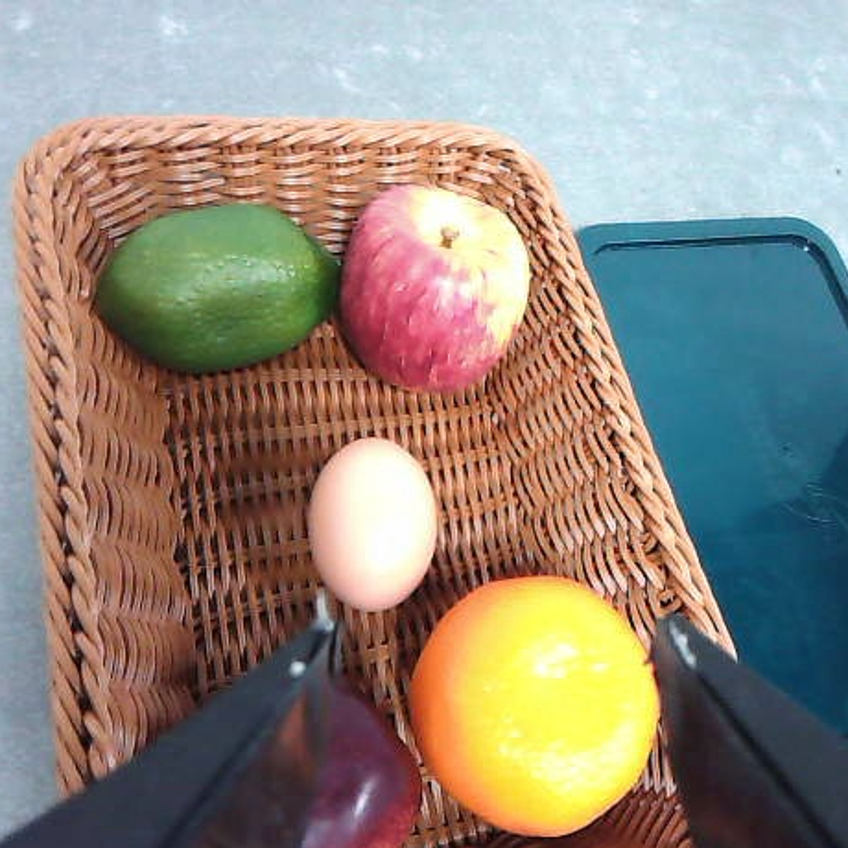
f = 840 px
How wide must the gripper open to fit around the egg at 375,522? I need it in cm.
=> 4.3 cm
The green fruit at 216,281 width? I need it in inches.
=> 2.2 in
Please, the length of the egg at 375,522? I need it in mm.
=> 61 mm
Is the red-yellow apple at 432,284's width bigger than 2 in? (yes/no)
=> yes
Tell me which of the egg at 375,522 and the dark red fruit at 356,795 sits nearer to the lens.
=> the dark red fruit
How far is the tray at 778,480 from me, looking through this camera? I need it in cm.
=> 39.3 cm
